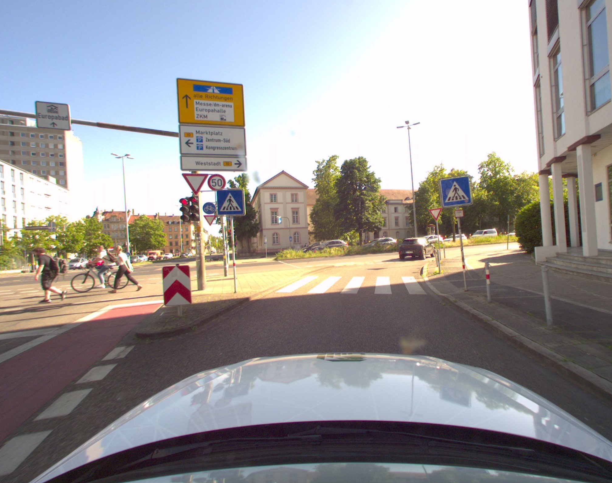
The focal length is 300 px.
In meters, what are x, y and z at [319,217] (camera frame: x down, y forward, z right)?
(-5.59, 68.63, 3.50)

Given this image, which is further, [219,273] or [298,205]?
[298,205]

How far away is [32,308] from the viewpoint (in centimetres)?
933

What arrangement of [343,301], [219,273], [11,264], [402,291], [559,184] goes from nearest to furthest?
1. [343,301]
2. [402,291]
3. [559,184]
4. [219,273]
5. [11,264]

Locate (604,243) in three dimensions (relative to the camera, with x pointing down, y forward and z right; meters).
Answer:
(0.06, 9.79, 11.00)

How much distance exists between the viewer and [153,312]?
7.37 meters

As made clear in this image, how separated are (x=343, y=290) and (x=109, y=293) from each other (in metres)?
8.51

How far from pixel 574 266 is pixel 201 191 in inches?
485

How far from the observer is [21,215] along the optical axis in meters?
60.8

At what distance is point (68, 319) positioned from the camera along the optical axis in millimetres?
7294

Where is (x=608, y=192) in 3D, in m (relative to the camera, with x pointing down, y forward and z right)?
(-1.72, 9.37, 10.68)

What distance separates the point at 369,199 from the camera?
49357 millimetres

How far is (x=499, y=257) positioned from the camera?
1588 cm

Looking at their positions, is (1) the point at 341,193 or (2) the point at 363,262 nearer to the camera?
(2) the point at 363,262

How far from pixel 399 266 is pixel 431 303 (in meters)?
9.19

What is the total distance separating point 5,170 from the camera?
56931 mm

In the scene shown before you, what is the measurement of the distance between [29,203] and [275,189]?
4790cm

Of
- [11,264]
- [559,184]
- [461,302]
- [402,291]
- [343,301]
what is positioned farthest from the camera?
[11,264]

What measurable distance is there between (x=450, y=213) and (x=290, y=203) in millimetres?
31583

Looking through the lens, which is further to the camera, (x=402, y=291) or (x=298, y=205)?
(x=298, y=205)

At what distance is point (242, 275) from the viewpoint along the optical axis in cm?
1532

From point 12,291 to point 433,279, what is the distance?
17910 millimetres

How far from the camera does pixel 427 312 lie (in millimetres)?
6108
